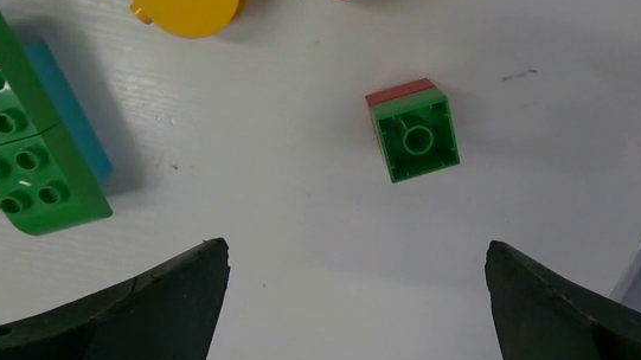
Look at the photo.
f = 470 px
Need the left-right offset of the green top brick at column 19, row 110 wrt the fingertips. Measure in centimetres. Left: 13.0 centimetres
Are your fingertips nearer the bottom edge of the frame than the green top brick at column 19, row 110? Yes
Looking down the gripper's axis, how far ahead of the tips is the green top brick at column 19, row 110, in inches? 2.1 inches
